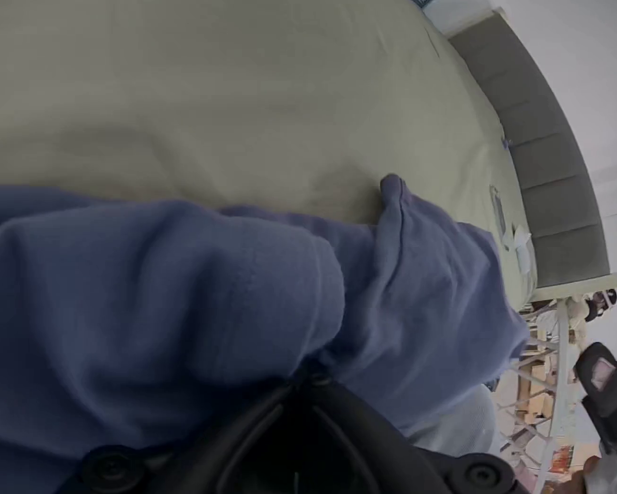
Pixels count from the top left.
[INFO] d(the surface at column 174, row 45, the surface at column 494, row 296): 9.4 in
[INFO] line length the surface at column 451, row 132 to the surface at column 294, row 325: 15.6 in
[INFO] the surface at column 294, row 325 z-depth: 3.3 in
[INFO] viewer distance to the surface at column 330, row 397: 2.8 in
